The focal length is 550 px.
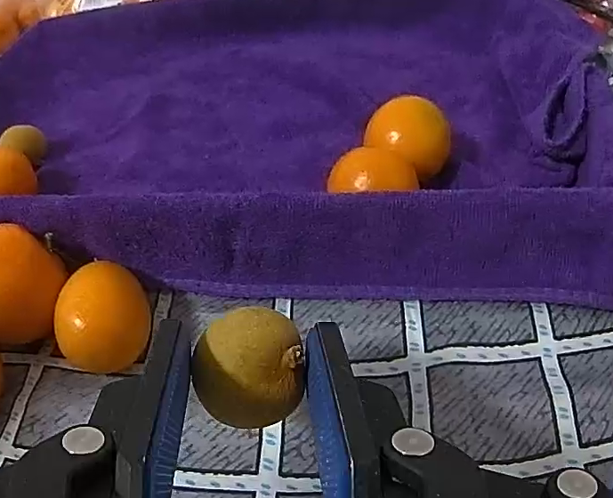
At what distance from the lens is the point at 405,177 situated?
17.5 cm

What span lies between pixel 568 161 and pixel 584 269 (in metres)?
0.059

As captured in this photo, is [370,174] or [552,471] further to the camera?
[370,174]

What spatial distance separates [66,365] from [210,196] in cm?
7.6

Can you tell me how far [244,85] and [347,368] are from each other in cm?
21.7

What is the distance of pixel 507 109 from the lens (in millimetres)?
237

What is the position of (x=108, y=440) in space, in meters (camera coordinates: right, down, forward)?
(-0.030, 0.030, 0.077)

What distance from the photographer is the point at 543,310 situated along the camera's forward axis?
16.3 cm

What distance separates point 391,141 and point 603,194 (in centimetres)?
8.0

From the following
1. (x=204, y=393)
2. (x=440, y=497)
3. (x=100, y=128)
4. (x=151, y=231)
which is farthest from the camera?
(x=100, y=128)

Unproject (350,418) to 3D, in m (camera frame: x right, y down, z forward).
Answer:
(0.008, 0.028, 0.088)

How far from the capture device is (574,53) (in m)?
0.214

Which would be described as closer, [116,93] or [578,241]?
[578,241]

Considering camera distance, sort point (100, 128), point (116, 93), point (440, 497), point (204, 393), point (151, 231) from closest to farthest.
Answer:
point (440, 497)
point (204, 393)
point (151, 231)
point (100, 128)
point (116, 93)

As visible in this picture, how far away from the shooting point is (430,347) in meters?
0.163

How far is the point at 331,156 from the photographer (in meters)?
0.232

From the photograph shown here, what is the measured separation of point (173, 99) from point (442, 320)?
0.193 meters

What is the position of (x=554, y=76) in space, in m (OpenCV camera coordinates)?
(0.112, -0.073, 0.218)

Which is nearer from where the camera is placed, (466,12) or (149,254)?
(149,254)

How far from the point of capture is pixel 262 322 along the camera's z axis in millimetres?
121

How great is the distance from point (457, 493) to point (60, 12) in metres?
0.455

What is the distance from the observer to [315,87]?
0.270 meters

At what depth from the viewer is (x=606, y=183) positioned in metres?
0.166
